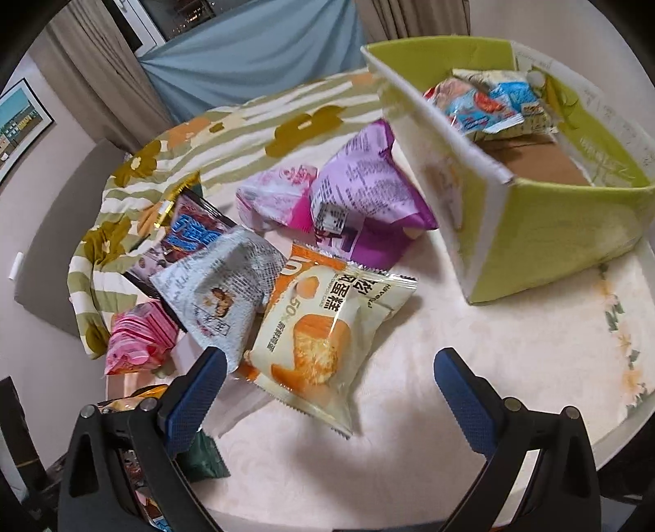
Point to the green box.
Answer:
(553, 217)

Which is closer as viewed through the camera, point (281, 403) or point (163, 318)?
point (281, 403)

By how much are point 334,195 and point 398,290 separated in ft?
0.26

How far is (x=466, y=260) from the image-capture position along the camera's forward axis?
0.466ft

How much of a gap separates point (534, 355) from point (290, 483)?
0.704 feet

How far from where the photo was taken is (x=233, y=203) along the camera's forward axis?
322 millimetres

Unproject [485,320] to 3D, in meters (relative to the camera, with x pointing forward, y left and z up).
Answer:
(0.164, -0.120, -0.030)

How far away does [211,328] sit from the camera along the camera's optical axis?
0.17 meters

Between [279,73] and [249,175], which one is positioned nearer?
[249,175]

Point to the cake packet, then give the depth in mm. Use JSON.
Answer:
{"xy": [324, 332], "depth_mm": 146}

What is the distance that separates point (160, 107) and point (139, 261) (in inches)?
56.76

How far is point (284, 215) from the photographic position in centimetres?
22.5

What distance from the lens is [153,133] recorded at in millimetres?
1008

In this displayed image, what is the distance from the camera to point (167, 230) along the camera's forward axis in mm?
223

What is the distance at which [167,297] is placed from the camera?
17.9 centimetres

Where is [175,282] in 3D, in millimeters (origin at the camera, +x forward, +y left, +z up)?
(176, 124, -2)

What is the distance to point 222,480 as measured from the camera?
6.38 inches

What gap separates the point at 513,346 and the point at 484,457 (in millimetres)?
85

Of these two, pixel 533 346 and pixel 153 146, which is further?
pixel 153 146
